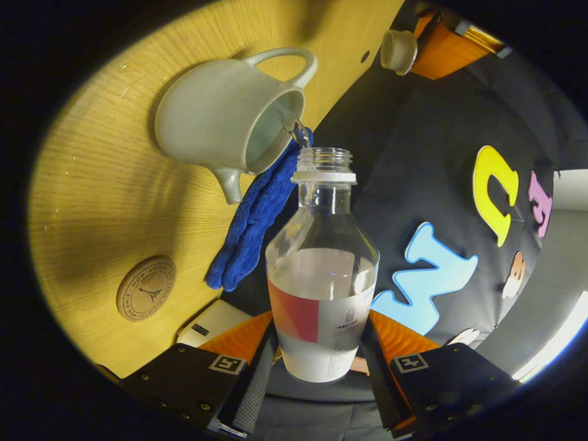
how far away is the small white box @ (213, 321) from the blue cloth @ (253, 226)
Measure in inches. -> 9
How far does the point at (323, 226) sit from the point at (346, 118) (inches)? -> 18
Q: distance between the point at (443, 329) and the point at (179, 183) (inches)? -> 33
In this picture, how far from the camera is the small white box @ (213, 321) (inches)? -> 12
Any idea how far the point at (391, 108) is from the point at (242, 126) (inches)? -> 21
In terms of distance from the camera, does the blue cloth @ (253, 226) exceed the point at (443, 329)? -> No
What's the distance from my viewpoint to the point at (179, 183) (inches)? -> 6
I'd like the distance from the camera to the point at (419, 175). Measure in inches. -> 15
